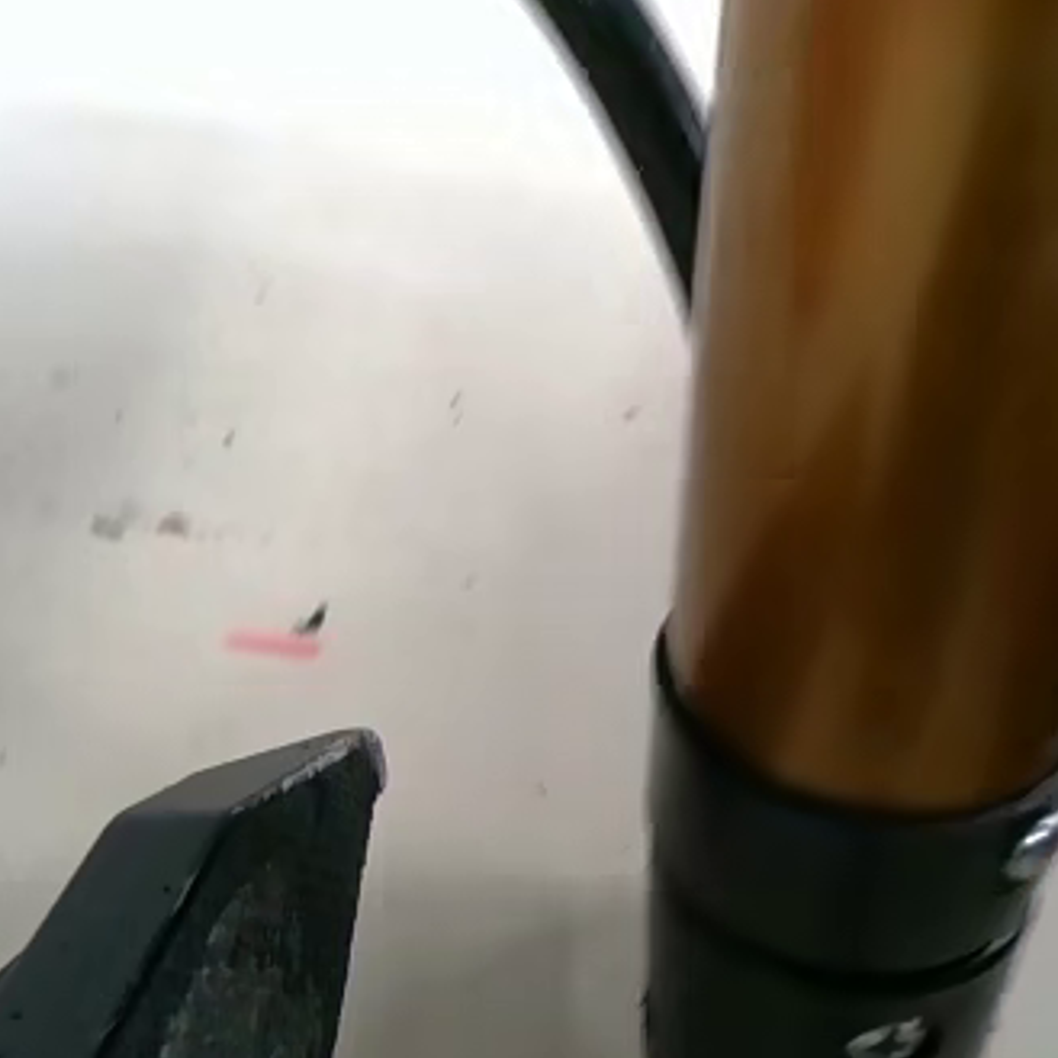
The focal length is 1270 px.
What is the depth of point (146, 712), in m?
0.14
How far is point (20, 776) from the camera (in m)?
0.13
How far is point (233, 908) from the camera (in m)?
0.07
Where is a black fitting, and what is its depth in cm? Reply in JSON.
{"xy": [831, 940], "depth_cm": 7.8}
